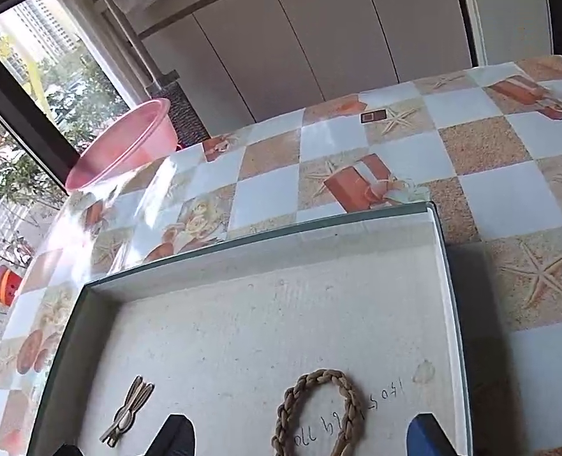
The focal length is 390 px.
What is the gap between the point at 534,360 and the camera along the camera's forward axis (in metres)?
0.161

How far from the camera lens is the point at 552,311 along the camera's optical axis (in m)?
0.174

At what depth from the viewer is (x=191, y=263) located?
0.925 feet

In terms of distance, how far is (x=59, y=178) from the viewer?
1156 millimetres

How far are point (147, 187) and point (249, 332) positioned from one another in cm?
29.7

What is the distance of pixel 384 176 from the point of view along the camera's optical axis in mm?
304

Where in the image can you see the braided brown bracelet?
(319, 430)

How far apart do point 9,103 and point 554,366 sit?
1342mm

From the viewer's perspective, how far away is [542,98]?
0.978 ft

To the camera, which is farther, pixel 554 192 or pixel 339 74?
pixel 339 74

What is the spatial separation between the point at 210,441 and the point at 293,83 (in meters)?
1.412

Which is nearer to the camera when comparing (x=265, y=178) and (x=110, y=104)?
(x=265, y=178)

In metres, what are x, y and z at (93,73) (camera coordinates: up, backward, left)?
(0.667, -1.383, 0.744)

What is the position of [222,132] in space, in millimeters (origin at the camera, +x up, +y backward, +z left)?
(407, -1604, 243)

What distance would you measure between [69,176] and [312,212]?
3.493 feet

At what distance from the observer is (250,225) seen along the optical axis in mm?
326

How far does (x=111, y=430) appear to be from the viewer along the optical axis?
22.8 cm

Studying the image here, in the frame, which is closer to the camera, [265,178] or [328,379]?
[328,379]
